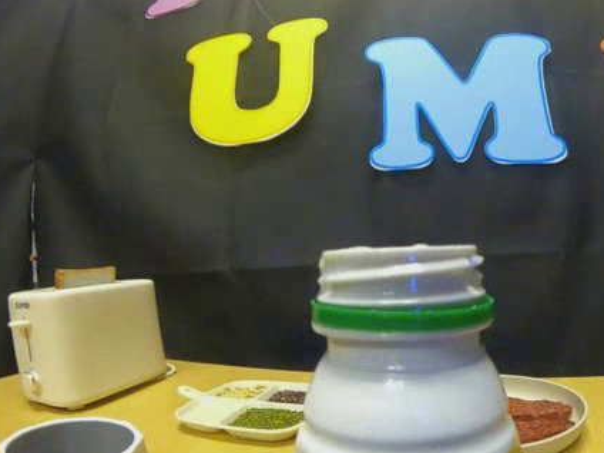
Question: In terms of depth, which comes first from the camera: the surface at (76, 81) or the surface at (379, 445)? Reply in plain English.
Answer: Comparing how far the surface at (76, 81) and the surface at (379, 445) are from the camera, the nearer is the surface at (379, 445).

Question: For this image, determine the depth of the surface at (587, 398). Reply in plain English.
Answer: Relative to the camera, the surface at (587, 398) sits at a depth of 360 millimeters.

Question: How far away from the viewer does the surface at (80, 124) sit? Reply in plain English.
Answer: The distance between the lens and the surface at (80, 124) is 1144 millimeters.

Question: please estimate depth for the surface at (520, 34)
Reply in plain English.
Answer: The surface at (520, 34) sits 723 millimeters from the camera.

Question: How much distance lies between the surface at (76, 81) and the surface at (587, 398), point to point? Reply in plain English.
Answer: The distance from the surface at (76, 81) to the surface at (587, 398) is 1428 millimeters.

Question: How far does the camera sit from the surface at (170, 81)? Reply in plain English.
Answer: The estimated depth of the surface at (170, 81) from the camera is 1037 millimeters.

Question: Find the depth of the surface at (593, 332). Reply in plain English.
Answer: The scene depth at the surface at (593, 332) is 629 millimeters.

